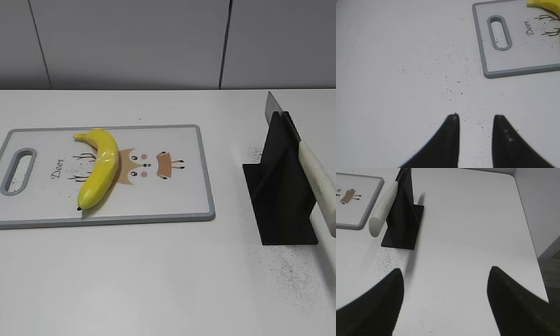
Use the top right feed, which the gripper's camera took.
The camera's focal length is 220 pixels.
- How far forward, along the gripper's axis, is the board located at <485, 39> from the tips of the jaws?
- Counting only the direction the gripper points, the board located at <485, 39> is ahead of the jaw tips by 14.3 in.
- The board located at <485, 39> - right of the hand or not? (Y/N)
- Y
